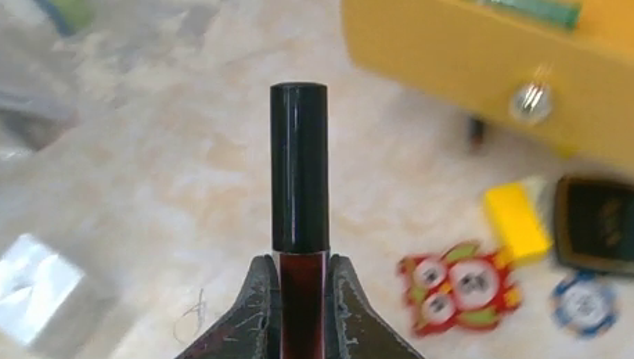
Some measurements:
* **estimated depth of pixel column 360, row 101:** 47 centimetres
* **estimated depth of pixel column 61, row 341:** 37 centimetres
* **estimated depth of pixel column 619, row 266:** 37 centimetres
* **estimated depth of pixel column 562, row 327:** 37 centimetres
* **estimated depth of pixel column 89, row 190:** 45 centimetres
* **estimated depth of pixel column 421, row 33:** 31 centimetres
